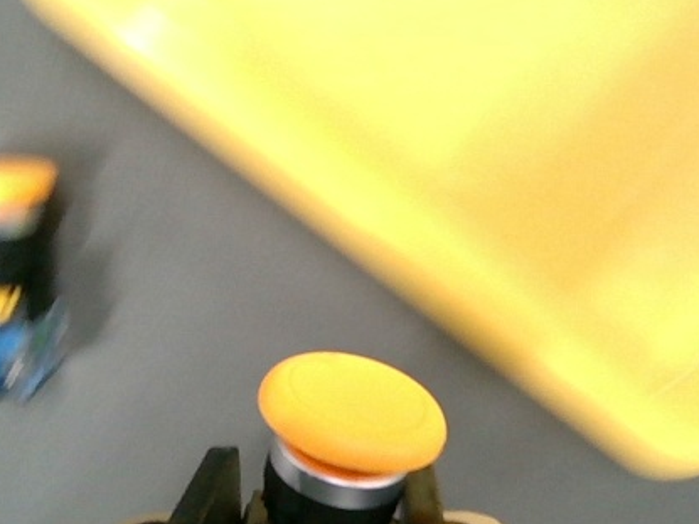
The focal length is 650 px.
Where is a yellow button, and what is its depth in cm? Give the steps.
Position in the image: (347, 411)
Endpoints: (260, 388), (445, 438)
Apparent size = √((445 - 260)² + (438 - 388)²) = 192 px
Real size ≈ 4.1 cm
Depth = focal length × real size / apparent size = 650 × 4.1 / 192 = 13.9 cm
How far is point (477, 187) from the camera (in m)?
0.25
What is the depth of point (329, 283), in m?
0.26
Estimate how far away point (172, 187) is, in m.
0.24
